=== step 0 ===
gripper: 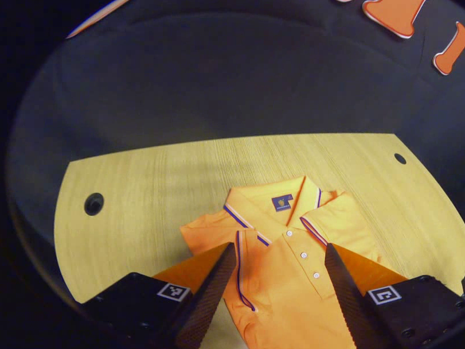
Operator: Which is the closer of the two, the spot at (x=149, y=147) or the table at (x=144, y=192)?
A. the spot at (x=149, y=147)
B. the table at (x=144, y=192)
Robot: B
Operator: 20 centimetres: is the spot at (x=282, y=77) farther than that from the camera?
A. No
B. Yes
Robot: B
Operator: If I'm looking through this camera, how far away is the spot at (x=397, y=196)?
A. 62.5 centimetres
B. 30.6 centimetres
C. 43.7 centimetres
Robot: B
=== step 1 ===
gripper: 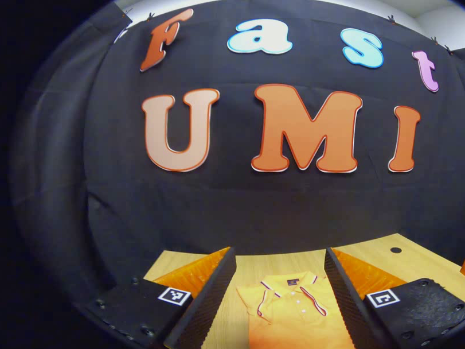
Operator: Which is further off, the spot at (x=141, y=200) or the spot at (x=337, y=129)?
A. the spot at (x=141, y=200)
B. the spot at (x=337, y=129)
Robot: A
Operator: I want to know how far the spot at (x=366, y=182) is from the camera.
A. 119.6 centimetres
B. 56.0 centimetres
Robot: B
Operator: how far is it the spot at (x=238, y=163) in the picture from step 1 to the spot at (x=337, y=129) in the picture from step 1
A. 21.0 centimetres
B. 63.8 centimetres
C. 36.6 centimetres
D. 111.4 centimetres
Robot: C
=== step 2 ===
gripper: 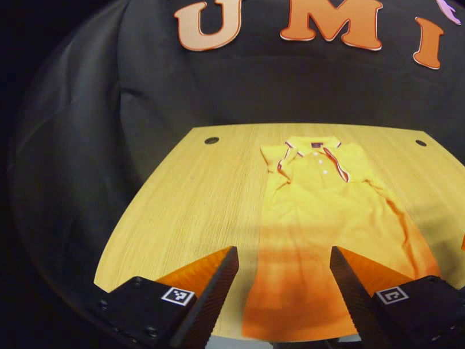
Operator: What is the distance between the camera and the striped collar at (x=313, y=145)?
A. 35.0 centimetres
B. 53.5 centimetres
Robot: B
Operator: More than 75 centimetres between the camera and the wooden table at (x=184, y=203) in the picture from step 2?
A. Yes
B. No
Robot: B
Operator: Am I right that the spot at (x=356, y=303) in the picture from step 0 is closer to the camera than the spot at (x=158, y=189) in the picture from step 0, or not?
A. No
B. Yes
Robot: B
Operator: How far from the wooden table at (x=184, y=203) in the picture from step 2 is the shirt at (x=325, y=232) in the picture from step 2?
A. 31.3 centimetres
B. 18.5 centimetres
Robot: A
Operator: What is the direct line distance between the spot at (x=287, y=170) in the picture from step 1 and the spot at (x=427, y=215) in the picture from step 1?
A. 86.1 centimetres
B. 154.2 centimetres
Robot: A
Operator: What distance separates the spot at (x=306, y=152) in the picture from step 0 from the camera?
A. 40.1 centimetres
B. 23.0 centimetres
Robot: A
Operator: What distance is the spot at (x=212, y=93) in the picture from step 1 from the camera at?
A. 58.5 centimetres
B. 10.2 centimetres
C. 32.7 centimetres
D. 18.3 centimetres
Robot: A
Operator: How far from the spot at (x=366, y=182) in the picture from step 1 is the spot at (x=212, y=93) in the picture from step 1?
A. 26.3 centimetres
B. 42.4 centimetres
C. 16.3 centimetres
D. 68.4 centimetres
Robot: D
